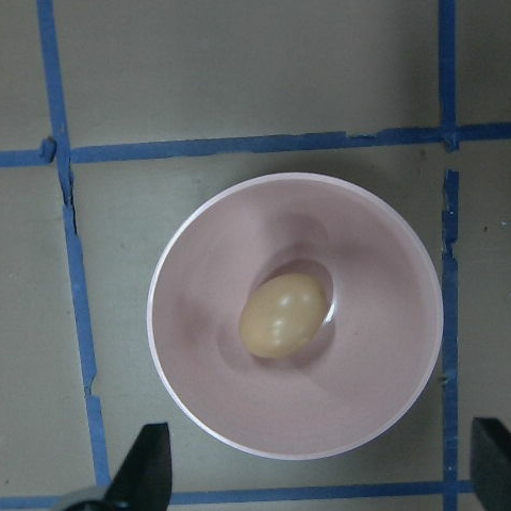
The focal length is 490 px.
- viewer distance to the egg: 278 millimeters.
- lateral gap from the gripper to the egg: 10 millimeters left.
- gap fingertips the pink bowl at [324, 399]: 141 millimeters.
